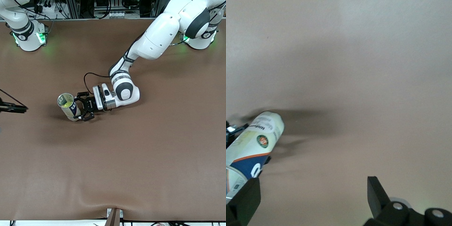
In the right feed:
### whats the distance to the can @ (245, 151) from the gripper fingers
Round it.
Roughly 21 centimetres

